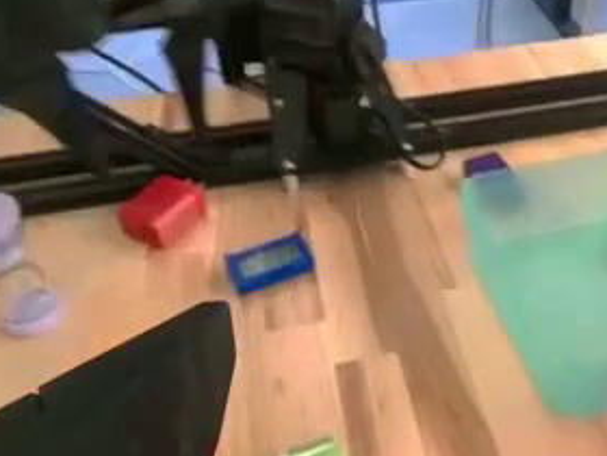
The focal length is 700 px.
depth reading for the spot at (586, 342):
47 centimeters
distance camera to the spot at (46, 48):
32 centimeters
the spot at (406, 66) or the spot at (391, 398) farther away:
The spot at (406, 66)
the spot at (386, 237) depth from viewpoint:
58 centimeters
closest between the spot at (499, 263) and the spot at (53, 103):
The spot at (53, 103)
